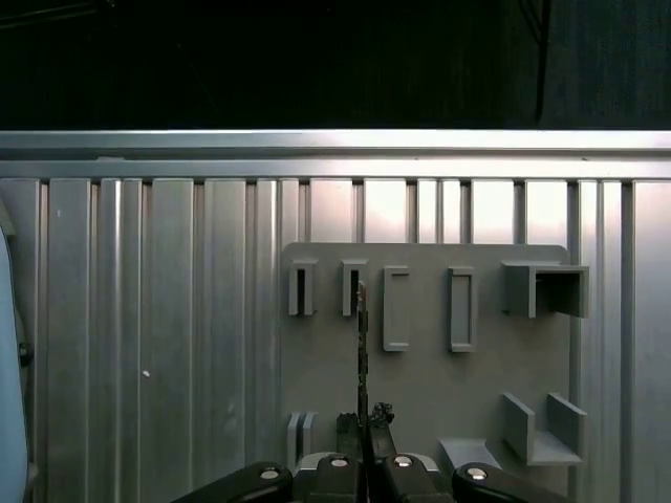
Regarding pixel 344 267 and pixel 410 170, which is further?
pixel 410 170

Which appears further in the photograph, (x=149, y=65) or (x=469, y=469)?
(x=149, y=65)

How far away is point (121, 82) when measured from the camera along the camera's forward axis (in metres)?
1.162

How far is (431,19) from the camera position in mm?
1139

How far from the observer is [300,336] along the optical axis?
0.302 metres

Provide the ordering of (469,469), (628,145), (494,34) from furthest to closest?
(494,34)
(628,145)
(469,469)

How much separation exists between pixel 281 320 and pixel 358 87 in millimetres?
982

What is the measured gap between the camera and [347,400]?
0.301 m

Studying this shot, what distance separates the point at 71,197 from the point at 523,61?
119.3 cm

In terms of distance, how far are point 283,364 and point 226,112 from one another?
3.290ft

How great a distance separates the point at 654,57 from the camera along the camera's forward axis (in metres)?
1.133

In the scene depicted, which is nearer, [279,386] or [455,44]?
[279,386]

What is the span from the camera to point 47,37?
1.171 meters

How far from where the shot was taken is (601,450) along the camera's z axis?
0.989 ft

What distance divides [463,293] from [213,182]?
7.85 inches

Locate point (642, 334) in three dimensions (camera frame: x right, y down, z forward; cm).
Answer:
(22.6, 5.7, 30.1)

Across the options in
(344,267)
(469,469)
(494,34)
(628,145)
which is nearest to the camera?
(469,469)

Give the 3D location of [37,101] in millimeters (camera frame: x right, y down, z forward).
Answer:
(-844, -444, 1169)

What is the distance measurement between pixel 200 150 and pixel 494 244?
0.228 meters

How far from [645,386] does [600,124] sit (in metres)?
1.064

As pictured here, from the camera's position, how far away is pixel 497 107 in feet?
3.684

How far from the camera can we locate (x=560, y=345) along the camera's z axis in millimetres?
297

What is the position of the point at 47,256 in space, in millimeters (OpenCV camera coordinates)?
(-216, -1, 310)
